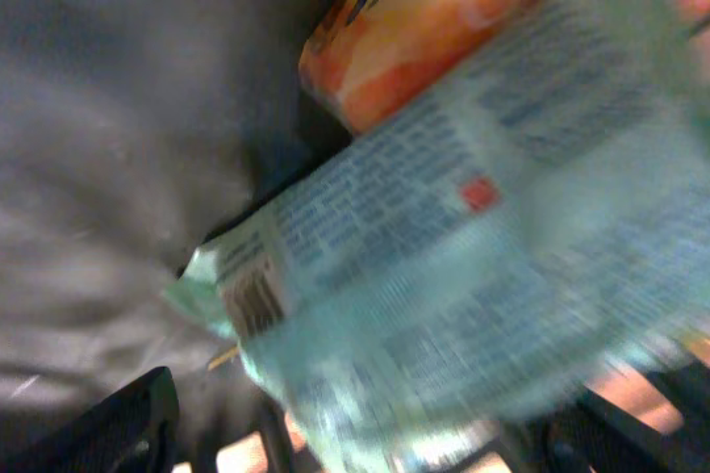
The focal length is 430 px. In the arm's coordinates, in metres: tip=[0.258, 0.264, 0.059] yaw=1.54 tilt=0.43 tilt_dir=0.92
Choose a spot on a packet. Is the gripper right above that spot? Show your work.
Packet: at (505, 254)
Spot straight below the gripper: (349, 388)
Error right in the picture ≈ 0.025 m
Error up in the picture ≈ 0.040 m
Picture right, in the arm's axes = (cos(yaw), sin(yaw)) = (cos(1.54), sin(1.54)) = (0.031, 1.000)
Picture up, in the arm's axes = (-sin(yaw), cos(yaw)) = (-1.000, 0.031)
Move = error right * picture right + error up * picture up = 0.025 * (0.031, 1.000) + 0.040 * (-1.000, 0.031) = (-0.039, 0.026) m
New position = tip + move = (0.258, 0.264) + (-0.039, 0.026) = (0.219, 0.290) m
Length of the move = sqrt((-0.039)^2 + 0.026^2) = 0.047 m
Lined up (within 0.02 m)? 0.047 >= 0.02, so no
